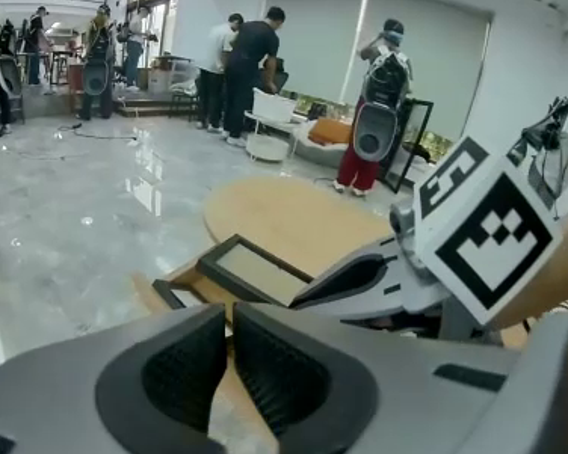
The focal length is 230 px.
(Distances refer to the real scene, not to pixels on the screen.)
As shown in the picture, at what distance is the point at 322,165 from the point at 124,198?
87.37 inches

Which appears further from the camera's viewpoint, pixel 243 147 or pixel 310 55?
pixel 310 55

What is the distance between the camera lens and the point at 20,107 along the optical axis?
1.34 meters

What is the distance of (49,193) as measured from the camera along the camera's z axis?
2.831 feet

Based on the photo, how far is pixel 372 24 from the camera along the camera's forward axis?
2480mm

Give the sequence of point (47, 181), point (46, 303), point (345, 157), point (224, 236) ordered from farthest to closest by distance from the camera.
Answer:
point (345, 157), point (47, 181), point (46, 303), point (224, 236)

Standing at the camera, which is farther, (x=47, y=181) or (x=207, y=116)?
(x=207, y=116)

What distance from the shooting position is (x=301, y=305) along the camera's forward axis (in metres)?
0.20

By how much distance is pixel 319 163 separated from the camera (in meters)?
2.73

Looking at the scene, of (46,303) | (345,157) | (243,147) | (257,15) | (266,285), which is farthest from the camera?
(257,15)

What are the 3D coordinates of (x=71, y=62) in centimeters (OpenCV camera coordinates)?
(-270.1, -216.0, 166.6)

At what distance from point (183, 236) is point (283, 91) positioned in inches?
133.08

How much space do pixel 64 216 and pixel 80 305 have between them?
1.887 ft

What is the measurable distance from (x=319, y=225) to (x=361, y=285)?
368mm

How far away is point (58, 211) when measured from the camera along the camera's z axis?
80.5 centimetres

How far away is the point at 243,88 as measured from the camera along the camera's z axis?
2.10m

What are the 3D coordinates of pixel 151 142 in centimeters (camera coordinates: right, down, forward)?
(-129.0, -83.4, 189.3)

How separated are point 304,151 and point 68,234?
252.4 cm

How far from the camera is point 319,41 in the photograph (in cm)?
285.4

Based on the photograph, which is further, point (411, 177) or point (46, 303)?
point (411, 177)

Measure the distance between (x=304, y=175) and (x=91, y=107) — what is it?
282.0 centimetres

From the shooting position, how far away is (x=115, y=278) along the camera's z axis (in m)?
0.71

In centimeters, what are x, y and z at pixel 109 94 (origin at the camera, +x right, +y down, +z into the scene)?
(-220.6, -172.1, 206.8)
